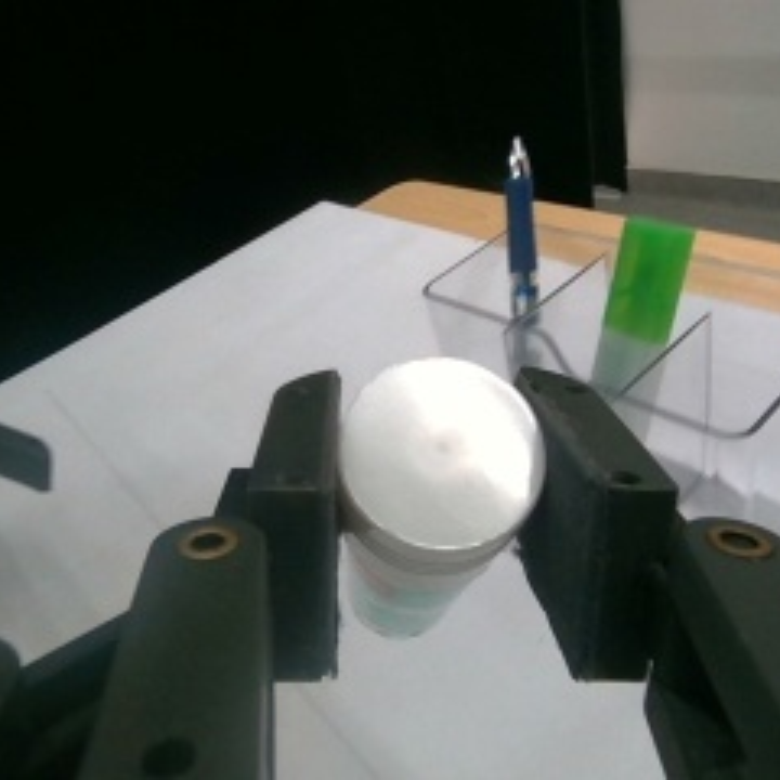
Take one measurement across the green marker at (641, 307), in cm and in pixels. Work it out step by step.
Physical size ≈ 2.2 cm
Edges: (609, 300), (673, 314)
Apparent size = √((673 − 609)² + (314 − 300)²) = 66 px
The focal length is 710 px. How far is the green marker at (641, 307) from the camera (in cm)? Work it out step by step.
Distance from the camera = focal length × physical size ÷ apparent size = 710 × 2.2 ÷ 66 = 23.7 cm
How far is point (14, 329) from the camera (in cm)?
114.0
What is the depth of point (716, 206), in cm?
172.5
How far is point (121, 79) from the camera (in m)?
1.123
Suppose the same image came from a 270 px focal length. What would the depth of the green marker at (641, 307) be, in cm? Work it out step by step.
Distance from the camera = focal length × physical size ÷ apparent size = 270 × 2.2 ÷ 66 = 9.0 cm
